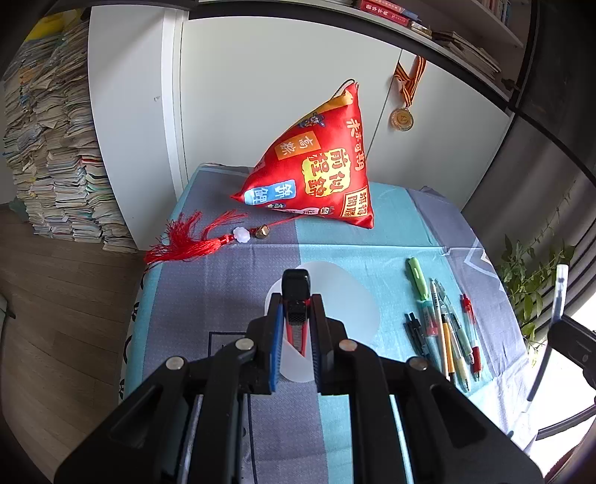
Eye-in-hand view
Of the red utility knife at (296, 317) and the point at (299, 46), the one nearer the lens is the red utility knife at (296, 317).
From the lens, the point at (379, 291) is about 27.0 centimeters away.
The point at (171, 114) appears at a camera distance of 43.3 centimeters.
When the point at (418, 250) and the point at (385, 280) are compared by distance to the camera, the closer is the point at (385, 280).
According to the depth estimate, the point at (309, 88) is 45.7 centimeters from the camera.
